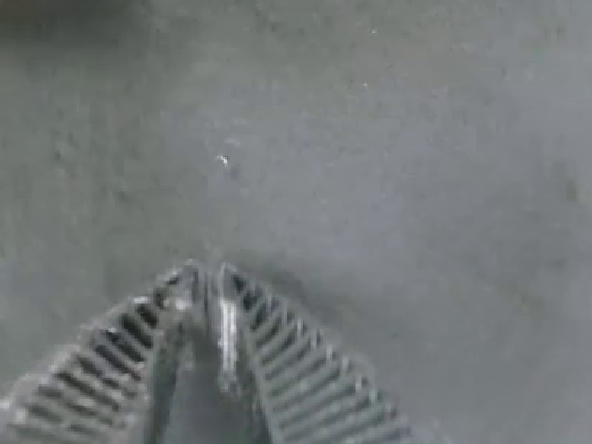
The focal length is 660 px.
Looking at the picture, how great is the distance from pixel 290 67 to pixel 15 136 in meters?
0.061

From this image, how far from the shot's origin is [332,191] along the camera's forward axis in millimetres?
151

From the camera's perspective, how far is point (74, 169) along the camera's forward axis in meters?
0.134

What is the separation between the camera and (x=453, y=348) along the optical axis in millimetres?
159

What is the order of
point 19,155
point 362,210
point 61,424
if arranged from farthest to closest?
1. point 362,210
2. point 19,155
3. point 61,424

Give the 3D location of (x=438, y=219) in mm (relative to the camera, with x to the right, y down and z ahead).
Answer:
(34, -1, 159)

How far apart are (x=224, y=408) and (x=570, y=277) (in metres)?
0.092

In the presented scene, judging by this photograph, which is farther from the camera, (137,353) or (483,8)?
(483,8)

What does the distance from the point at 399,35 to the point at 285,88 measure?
32mm

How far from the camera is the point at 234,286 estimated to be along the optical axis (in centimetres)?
12.8

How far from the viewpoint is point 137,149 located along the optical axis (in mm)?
138

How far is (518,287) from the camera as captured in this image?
165 millimetres

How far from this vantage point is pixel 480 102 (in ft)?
0.537

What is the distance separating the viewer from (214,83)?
0.472 feet

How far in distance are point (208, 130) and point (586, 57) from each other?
0.101m

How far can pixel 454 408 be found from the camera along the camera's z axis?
0.159 meters

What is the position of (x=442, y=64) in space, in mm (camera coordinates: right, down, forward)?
(35, -38, 161)

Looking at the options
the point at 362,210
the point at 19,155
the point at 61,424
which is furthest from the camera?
the point at 362,210

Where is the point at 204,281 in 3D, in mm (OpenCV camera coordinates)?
(-20, 13, 140)

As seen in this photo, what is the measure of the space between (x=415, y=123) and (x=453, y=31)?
25 mm

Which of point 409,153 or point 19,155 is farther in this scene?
point 409,153

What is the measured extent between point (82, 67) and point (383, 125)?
0.227ft
